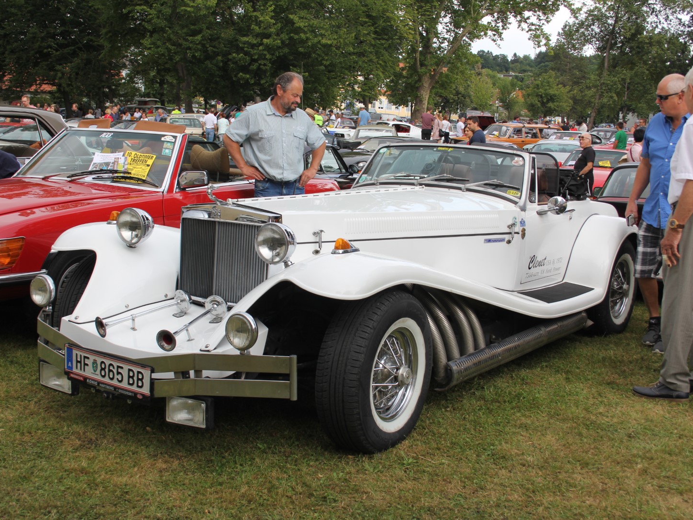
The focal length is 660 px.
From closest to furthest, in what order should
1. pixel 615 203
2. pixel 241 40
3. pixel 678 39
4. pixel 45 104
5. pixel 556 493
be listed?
pixel 556 493 < pixel 615 203 < pixel 241 40 < pixel 45 104 < pixel 678 39

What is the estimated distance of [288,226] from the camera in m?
3.67

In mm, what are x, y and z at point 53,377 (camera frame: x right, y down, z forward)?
(-1641, 656, 3694)

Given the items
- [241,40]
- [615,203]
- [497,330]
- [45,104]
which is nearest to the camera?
[497,330]

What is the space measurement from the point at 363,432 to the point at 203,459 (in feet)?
2.76

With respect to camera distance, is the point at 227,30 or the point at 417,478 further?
the point at 227,30

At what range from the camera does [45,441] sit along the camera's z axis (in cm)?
350

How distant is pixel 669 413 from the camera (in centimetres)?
407

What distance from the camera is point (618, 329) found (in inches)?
229

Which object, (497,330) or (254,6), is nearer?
(497,330)

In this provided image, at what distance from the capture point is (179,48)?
29.9 meters

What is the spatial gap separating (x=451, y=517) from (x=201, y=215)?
213 cm

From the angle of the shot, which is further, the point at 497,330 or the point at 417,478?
the point at 497,330

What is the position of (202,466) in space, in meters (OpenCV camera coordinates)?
(-0.72, 1.03, 3.30)

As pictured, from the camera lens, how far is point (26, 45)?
1504 inches

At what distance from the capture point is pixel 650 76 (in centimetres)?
4723

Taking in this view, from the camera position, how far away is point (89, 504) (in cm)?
291

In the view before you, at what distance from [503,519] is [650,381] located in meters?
2.33

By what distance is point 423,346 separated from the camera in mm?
3658

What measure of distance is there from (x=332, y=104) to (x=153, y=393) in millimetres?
31469

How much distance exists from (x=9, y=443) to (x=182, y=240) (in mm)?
1426

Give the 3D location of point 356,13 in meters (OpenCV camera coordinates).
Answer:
(0.50, -12.01, 32.09)

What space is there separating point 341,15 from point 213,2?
675 cm
